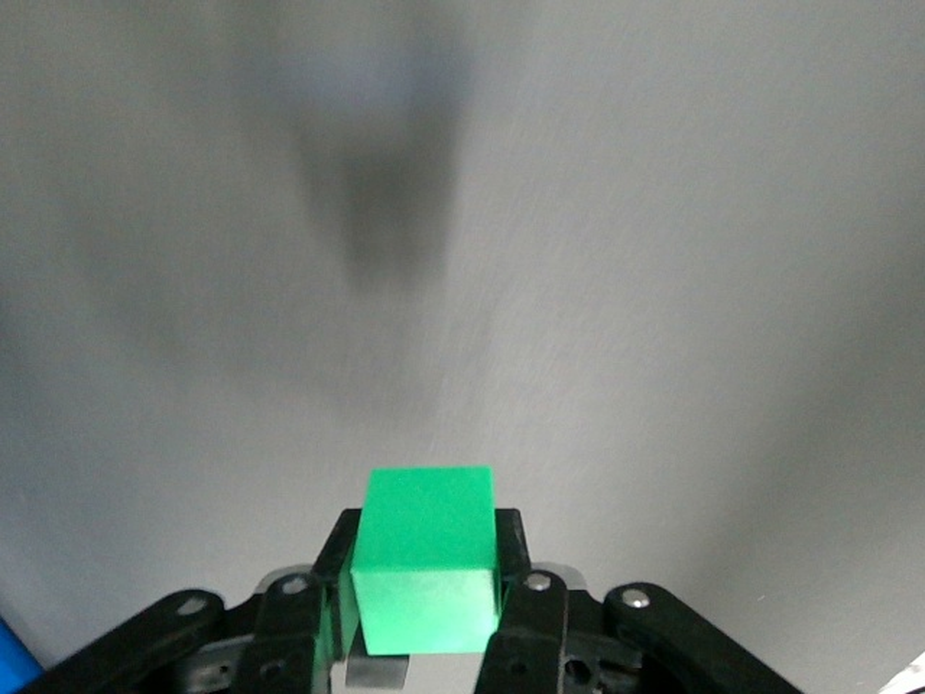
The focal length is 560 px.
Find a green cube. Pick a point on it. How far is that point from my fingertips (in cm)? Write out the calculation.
Where the fingertips would meet: pixel (431, 565), depth ≈ 16.4 cm
Green cube: pixel (428, 557), depth ≈ 13.1 cm
Ahead = object depth − fingertip depth = 13.1 − 16.4 = -3.3 cm
Right of the fingertips ≈ 0.1 cm
Down from the fingertips ≈ -1.4 cm
Straight-line distance = √(ahead² + right² + down²) = √((-3.3)² + 0.1² + (-1.4)²) = 3.6 cm
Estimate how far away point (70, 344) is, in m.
0.223
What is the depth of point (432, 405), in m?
0.248
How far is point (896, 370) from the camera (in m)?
0.244
